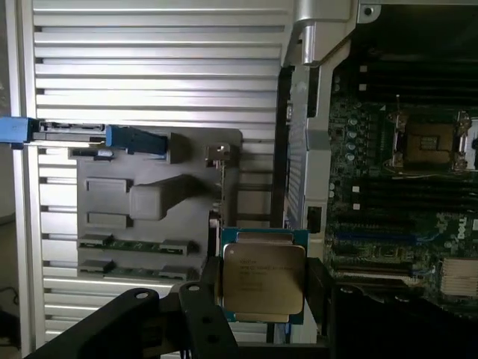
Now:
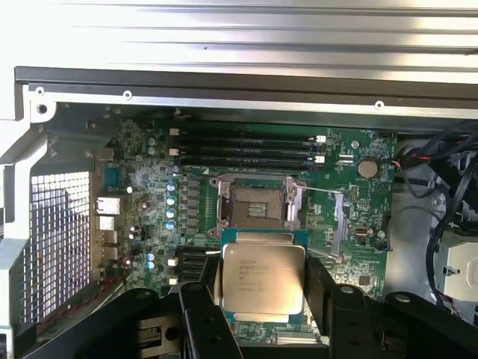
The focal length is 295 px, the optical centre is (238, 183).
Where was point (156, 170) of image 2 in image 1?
[336, 108]
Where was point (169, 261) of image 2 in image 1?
[354, 188]
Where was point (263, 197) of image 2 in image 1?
[435, 131]
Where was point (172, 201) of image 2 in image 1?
[355, 134]
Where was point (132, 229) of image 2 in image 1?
hidden
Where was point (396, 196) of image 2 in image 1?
out of view
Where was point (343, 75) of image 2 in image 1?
out of view
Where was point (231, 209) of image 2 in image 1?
[405, 142]
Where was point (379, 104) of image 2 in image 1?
out of view
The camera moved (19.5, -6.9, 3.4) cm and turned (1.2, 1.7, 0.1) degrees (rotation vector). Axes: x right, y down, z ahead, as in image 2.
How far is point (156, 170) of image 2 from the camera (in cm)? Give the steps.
Match in image 1: (336, 108)
Lens distortion: small
Without the rotation = (336, 108) rotated by (-1.2, -1.7, -0.1) degrees = (326, 115)
Parallax in x = 326 - 156 = 170 px
Pixels from centre = 326 - 238 = 88 px
Depth = (focal length * move right - pixels from centre * move ahead) / parallax = (295 * 19.5 - 88 * 3.4) / 170 = (5752.5 - 299.2) / 170 = 5453.3 / 170 = 32.1 cm
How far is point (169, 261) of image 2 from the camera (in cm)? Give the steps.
Match in image 1: (354, 188)
Lens distortion: small
Without the rotation = (354, 188) rotated by (-1.2, -1.7, -0.1) degrees = (344, 194)
Parallax in x = 344 - 169 = 175 px
Pixels from centre = 344 - 238 = 106 px
Depth = (focal length * move right - pixels from centre * move ahead) / parallax = (295 * 19.5 - 106 * 3.4) / 175 = (5752.5 - 360.4) / 175 = 5392.1 / 175 = 30.8 cm
